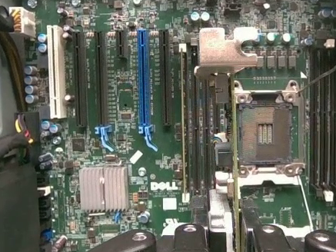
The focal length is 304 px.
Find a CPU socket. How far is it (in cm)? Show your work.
Pixel: (266, 129)
Opposite edges: (269, 90), (271, 181)
Size in pixels = √((271 − 269)² + (181 − 90)²) = 91 px
Real size ≈ 8.8 cm
Distance from the camera = focal length × real size / size in pixels = 304 × 8.8 / 91 = 29.4 cm
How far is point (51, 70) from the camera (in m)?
0.28
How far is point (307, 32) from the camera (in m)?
0.29
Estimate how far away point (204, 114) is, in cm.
29.2
